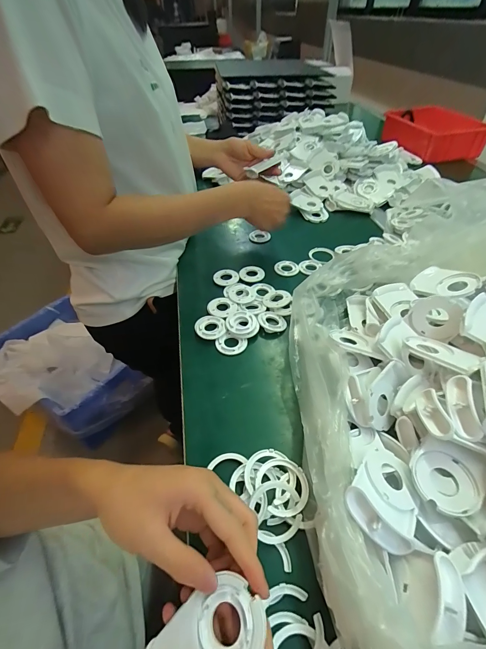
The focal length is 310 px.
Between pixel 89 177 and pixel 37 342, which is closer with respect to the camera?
pixel 89 177

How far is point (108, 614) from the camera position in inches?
13.51

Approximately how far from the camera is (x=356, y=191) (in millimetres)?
787

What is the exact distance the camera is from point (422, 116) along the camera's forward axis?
3.604 feet

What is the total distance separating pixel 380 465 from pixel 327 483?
0.063 metres

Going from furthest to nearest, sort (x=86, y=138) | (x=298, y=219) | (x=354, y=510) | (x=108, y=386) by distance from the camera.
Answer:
(x=108, y=386) > (x=298, y=219) > (x=86, y=138) > (x=354, y=510)

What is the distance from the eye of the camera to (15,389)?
1016 mm

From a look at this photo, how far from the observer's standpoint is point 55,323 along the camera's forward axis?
1.397 m

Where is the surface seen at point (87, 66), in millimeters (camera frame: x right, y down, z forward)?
(-159, -264, 317)

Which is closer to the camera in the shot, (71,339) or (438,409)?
(438,409)

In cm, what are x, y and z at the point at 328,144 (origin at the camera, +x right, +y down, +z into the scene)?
(23.3, -48.9, 84.3)

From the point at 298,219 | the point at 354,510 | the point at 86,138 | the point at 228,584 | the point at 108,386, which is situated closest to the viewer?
the point at 228,584

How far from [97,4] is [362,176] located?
668 millimetres

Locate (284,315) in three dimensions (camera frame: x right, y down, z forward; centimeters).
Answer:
(6.4, -1.4, 47.8)

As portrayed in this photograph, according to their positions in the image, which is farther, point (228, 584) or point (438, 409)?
point (438, 409)

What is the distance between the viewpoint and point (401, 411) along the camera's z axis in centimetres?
32.8

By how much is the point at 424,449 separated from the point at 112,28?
53.2 centimetres

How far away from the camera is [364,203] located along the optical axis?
29.00 inches

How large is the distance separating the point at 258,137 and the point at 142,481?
3.300 feet

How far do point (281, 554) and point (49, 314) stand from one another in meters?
1.455

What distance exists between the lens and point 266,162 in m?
0.597

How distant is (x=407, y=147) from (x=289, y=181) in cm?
54.4

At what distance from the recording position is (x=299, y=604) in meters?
0.248
